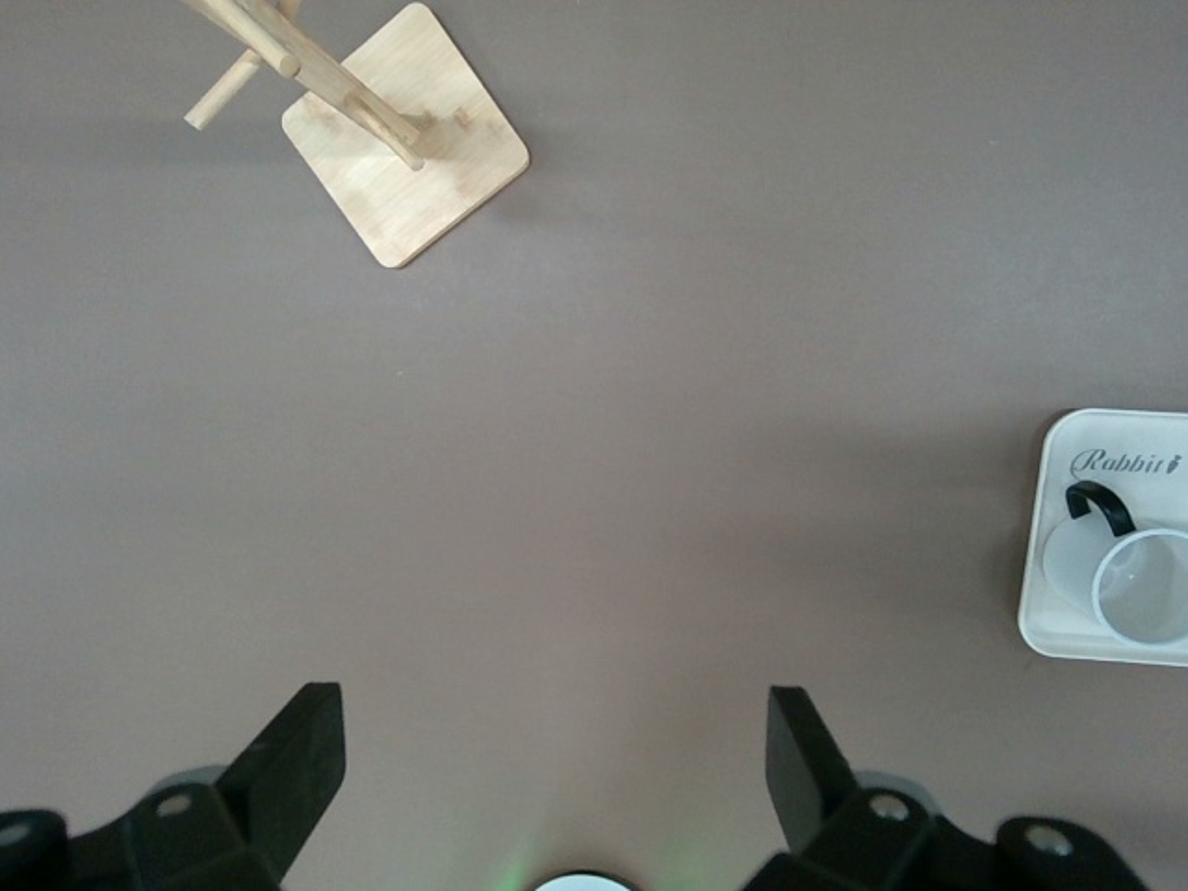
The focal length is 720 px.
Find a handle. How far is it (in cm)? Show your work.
Pixel: (1086, 490)
Edge pixels: (1065, 492), (1130, 519)
Apparent size = √((1130 - 1065)² + (519 - 492)²) = 70 px
Physical size ≈ 5.5 cm
Depth = focal length × physical size / apparent size = 720 × 5.5 / 70 = 56.6 cm
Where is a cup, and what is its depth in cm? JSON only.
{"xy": [1123, 574], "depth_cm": 62.0}
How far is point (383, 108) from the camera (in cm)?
52.4
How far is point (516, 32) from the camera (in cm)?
59.7
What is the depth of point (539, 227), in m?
0.622
